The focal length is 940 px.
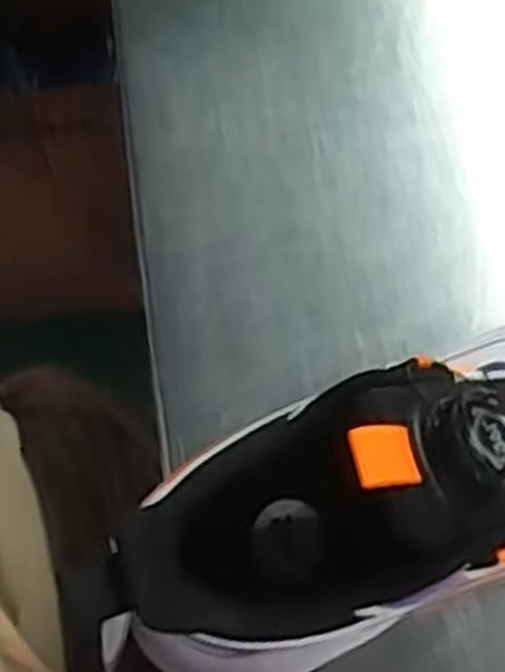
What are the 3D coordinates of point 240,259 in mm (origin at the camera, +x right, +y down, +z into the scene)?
(-6, -37, 444)

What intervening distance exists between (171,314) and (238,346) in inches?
1.45

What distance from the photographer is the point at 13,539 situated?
19.21 inches

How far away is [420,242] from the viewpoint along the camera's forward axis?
43.9 centimetres

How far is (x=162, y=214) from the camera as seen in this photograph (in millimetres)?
449

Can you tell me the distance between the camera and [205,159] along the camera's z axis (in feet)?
1.528

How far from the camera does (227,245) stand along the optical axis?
17.55 inches

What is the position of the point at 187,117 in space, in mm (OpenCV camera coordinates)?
(-34, -113, 473)

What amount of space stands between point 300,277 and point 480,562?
17.4 centimetres

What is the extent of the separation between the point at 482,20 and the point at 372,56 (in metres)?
0.071

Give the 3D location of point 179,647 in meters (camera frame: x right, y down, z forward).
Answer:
(-0.025, 0.103, 0.344)

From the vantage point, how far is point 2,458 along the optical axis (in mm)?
514

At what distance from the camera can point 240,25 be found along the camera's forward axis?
1.633ft

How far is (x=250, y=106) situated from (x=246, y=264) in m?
0.092

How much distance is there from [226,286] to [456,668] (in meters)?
0.180

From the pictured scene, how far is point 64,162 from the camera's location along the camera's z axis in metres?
0.824

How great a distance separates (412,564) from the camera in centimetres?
29.6
